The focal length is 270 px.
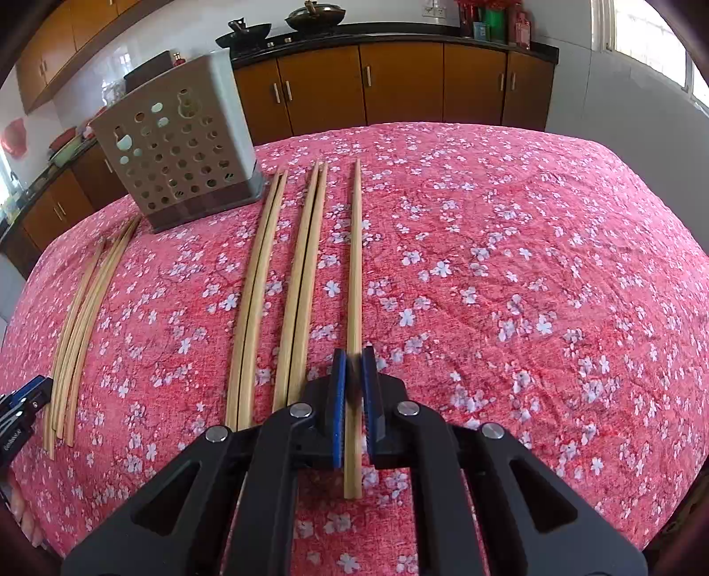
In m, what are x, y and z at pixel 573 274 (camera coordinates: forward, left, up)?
(0.140, -0.147, 0.009)

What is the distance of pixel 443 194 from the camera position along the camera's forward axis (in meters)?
0.202

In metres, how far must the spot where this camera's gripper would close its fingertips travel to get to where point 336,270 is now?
0.058

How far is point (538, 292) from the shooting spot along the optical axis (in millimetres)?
134

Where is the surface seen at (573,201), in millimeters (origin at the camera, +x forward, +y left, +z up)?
(192, -213, 84)

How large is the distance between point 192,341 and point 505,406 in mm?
168

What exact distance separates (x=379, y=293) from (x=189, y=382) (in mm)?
117

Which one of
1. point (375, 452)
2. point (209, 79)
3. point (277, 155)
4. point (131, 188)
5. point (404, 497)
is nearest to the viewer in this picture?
point (375, 452)

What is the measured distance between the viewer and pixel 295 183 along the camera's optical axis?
232 mm

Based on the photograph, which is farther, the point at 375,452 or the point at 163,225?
the point at 163,225

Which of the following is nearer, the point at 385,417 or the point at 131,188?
the point at 385,417

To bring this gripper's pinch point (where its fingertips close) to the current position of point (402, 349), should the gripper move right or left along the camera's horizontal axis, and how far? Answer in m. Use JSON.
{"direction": "right", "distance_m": 0.022}

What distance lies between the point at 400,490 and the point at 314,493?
0.118 ft

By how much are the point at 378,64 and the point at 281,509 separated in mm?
1393

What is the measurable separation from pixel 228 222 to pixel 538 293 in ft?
0.756

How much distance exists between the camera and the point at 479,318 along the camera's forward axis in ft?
0.427

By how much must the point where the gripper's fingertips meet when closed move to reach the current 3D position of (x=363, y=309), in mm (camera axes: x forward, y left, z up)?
(14, -4, 25)

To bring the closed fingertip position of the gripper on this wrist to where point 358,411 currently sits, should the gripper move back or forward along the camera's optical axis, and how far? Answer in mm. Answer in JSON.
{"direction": "back", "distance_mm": 22}

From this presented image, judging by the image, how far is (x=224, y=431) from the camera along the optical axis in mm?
62

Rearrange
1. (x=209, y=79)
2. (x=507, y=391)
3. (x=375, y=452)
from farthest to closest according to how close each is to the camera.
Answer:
(x=209, y=79), (x=507, y=391), (x=375, y=452)

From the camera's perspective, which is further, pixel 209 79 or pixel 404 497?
pixel 209 79

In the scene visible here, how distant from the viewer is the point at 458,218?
0.182m

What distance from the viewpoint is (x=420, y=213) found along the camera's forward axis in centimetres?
18.9

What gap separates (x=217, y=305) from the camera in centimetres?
15.3

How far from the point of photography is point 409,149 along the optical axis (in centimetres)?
25.7

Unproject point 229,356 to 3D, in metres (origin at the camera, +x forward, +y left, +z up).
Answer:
(0.132, 0.066, -0.037)

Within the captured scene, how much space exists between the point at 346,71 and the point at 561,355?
4.342ft
